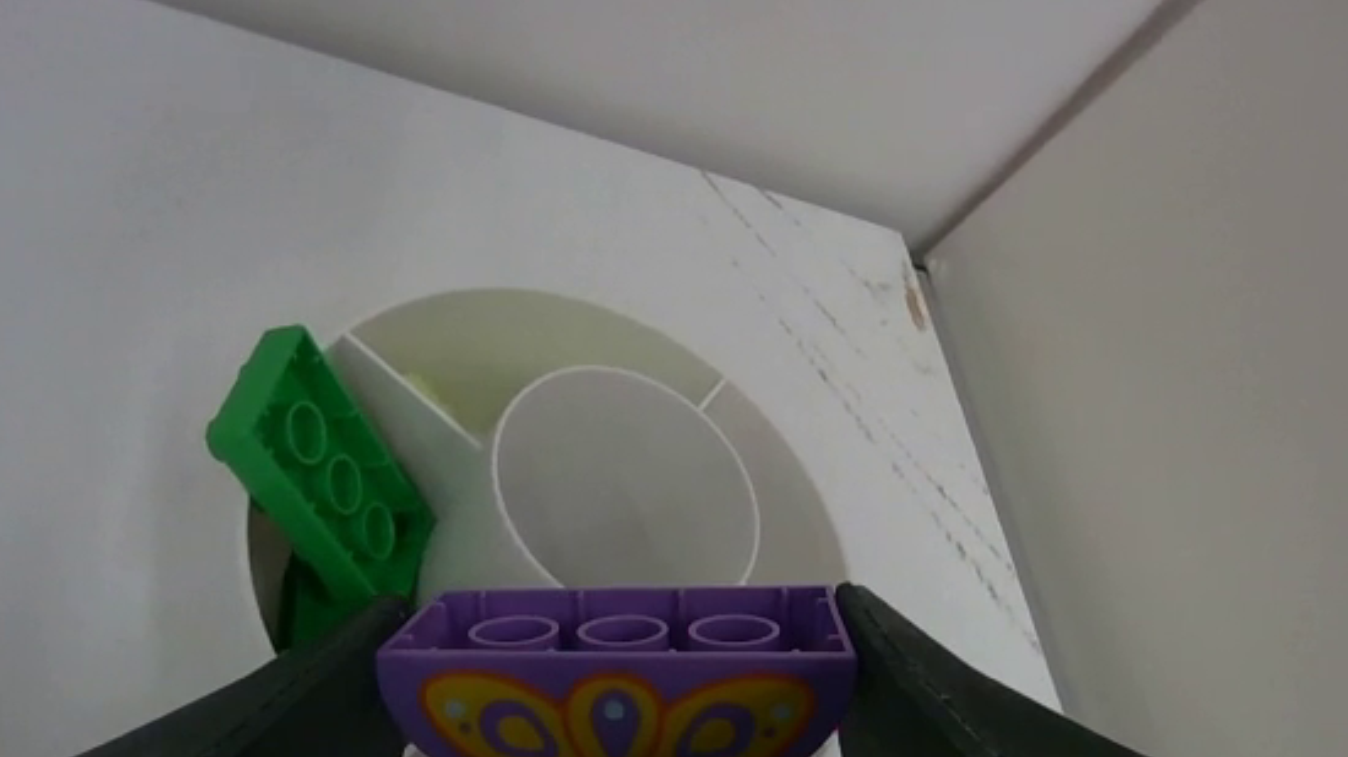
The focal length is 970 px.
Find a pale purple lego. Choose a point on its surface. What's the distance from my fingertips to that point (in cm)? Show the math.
Where the fingertips would meet: at (622, 615), depth ≈ 14.9 cm
Pale purple lego: at (648, 623), depth ≈ 13.9 cm
Ahead = object depth - fingertip depth = 13.9 - 14.9 = -1.0 cm
Right of the fingertips ≈ 0.4 cm
Down from the fingertips ≈ 0.0 cm
Distance = sqrt(ahead^2 + right^2 + down^2) = sqrt((-1.0)^2 + 0.4^2 + 0.0^2) = 1.1 cm
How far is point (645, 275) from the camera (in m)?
0.421
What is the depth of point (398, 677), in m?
0.127
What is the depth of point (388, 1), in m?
0.400
